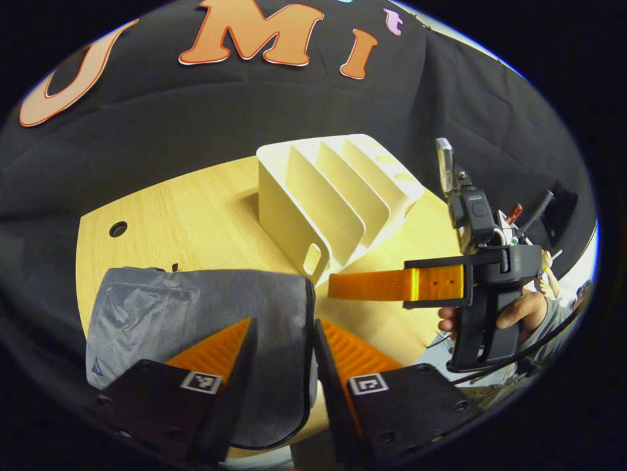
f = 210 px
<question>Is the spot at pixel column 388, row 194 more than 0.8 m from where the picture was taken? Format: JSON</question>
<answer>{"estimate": false}</answer>
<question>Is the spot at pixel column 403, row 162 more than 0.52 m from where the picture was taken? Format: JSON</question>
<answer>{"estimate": true}</answer>
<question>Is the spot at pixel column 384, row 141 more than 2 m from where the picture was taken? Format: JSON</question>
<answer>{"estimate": false}</answer>
